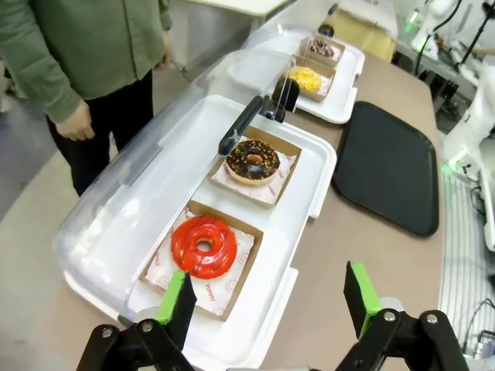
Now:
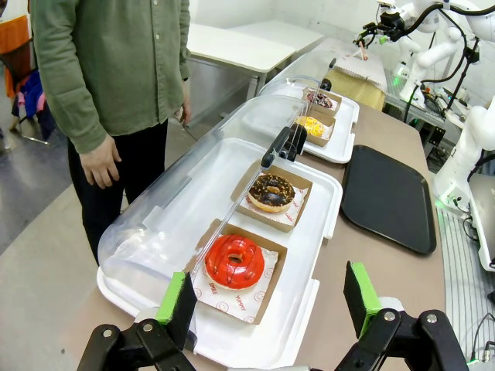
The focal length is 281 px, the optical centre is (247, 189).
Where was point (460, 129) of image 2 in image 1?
[474, 87]
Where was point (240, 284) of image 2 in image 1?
[208, 273]
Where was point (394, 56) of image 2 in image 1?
[407, 2]
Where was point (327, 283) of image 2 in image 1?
[307, 270]
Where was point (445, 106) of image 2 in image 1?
[459, 60]
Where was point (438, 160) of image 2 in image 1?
[449, 113]
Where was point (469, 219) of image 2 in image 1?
[478, 188]
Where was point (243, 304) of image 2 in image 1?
[212, 294]
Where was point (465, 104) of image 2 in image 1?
[481, 60]
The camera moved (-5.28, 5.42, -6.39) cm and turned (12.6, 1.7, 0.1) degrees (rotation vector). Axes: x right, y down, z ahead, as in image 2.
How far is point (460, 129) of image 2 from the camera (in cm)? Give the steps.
Same point in image 1: (474, 87)
Lens distortion: too large to triangulate
Depth by eye ≈ 160.0 cm
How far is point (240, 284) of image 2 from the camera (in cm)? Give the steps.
Same point in image 1: (208, 273)
Lens distortion: small
With the camera's turn undone = (208, 273) rotated by (-12.6, -1.7, -0.1) degrees = (195, 347)
Parallax in y = 347 - 284 = 63 px
Pixels from centre = 347 - 189 = 158 px
Depth = (focal length · move down - pixels from centre · move ahead) / parallax = (281 · 5.42 - 158 · (-6.39)) / 63 = (1523.02 - (-1009.62)) / 63 = 2532.64 / 63 = 40.2 cm
